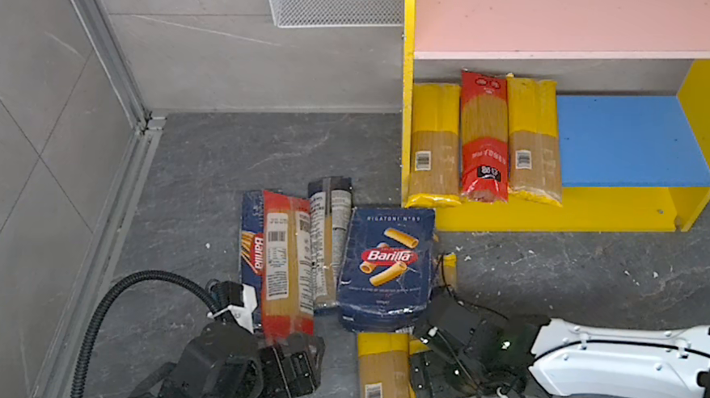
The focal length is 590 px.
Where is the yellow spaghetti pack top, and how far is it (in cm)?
(435, 111), 99.7 cm
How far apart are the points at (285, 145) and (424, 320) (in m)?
0.59
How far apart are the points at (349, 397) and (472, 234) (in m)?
0.35
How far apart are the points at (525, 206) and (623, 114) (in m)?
0.28
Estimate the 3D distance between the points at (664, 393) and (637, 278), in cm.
51.1
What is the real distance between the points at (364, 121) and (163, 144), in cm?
40.5
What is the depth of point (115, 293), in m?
0.56
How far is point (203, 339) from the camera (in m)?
0.54
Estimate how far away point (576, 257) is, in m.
1.01
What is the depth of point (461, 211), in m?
1.05
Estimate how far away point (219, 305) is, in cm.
65.0
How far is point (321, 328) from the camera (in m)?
0.93
